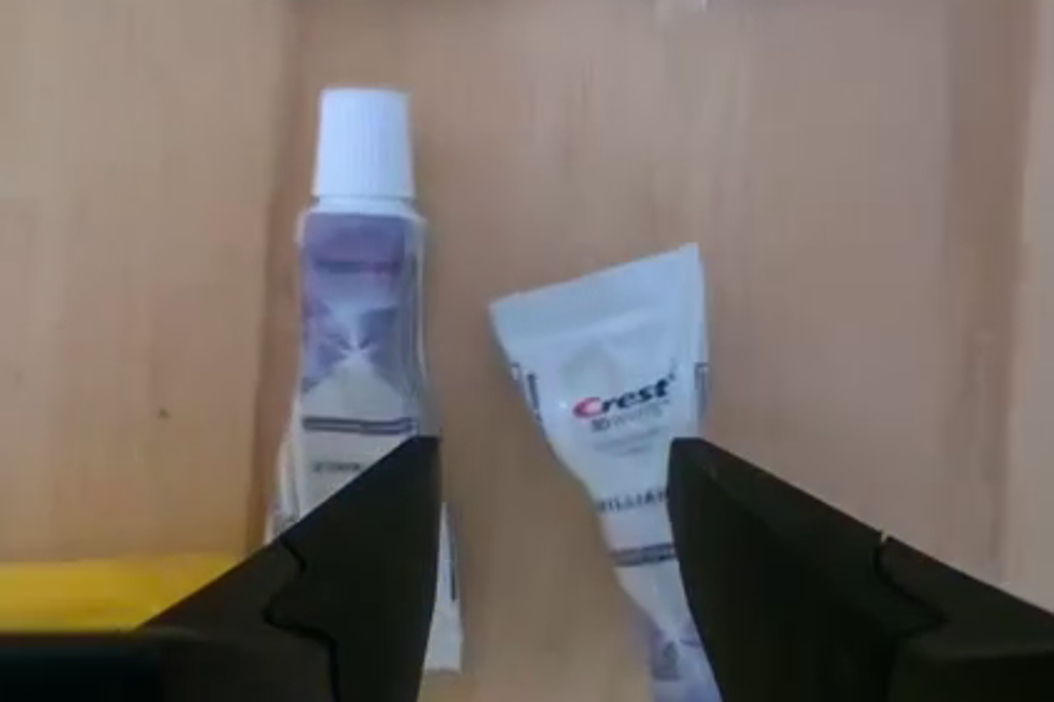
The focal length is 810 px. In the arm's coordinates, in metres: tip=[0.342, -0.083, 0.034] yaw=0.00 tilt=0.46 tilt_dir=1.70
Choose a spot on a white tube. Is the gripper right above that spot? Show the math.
White tube: pixel (605, 333)
Where the gripper would land: (557, 470)
Offset right in the image ≈ 0.008 m
Offset up in the image ≈ 0.022 m
Image right, in the arm's axes = (cos(yaw), sin(yaw)) = (cos(0.00), sin(0.00)) = (1.000, 0.000)
Image up, in the arm's axes = (-sin(yaw), cos(yaw)) = (0.000, 1.000)
Move = offset right × image right + offset up × image up = 0.008 × (1.000, 0.000) + 0.022 × (0.000, 1.000) = (0.008, 0.022) m
Goal = tip + move = (0.342, -0.083) + (0.008, 0.022) = (0.350, -0.061) m
Distance to move = √(0.008² + 0.022²) = 0.023 m
Lined up (within 0.02 m)? 0.023 ≥ 0.02, so no
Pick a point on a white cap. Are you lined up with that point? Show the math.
White cap: pixel (365, 141)
Where the gripper would land: (557, 470)
Offset right in the image ≈ -0.031 m
Offset up in the image ≈ 0.053 m
Image right, in the arm's axes = (cos(yaw), sin(yaw)) = (cos(0.00), sin(0.00)) = (1.000, 0.000)
Image up, in the arm's axes = (-sin(yaw), cos(yaw)) = (0.000, 1.000)
Move = offset right × image right + offset up × image up = -0.031 × (1.000, 0.000) + 0.053 × (0.000, 1.000) = (-0.031, 0.053) m
Goal = tip + move = (0.342, -0.083) + (-0.031, 0.053) = (0.311, -0.030) m
Distance to move = √((-0.031)² + 0.053²) = 0.061 m
Lined up (within 0.02 m)? 0.061 ≥ 0.02, so no
